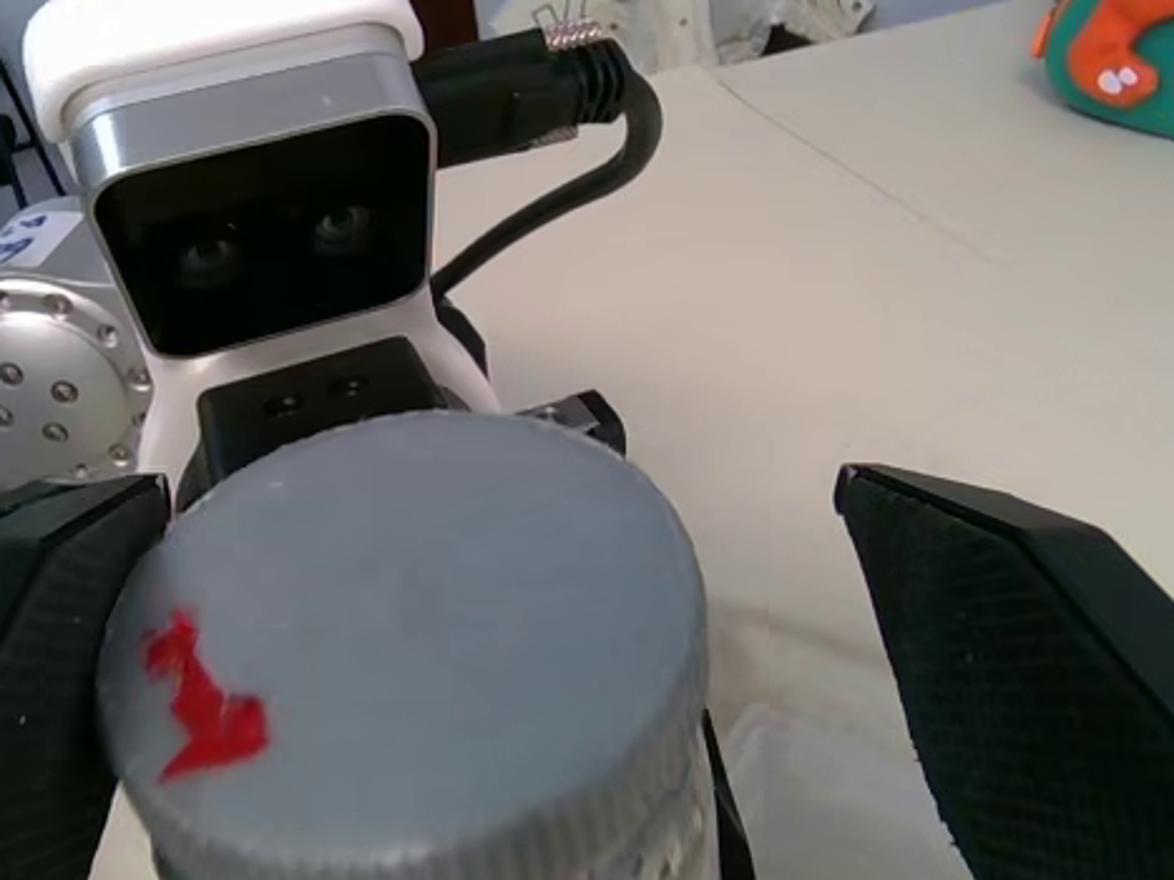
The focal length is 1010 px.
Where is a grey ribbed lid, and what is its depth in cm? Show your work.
Position in the image: (456, 602)
Edges: (105, 720), (703, 625)
Size in the image = √((703 - 105)² + (720 - 625)²) = 605 px
Physical size ≈ 4.6 cm
Depth = focal length · physical size / size in the image = 1010 · 4.6 / 605 = 7.7 cm
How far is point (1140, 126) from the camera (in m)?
0.519
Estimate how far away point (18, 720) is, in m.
0.065
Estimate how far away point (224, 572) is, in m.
0.085
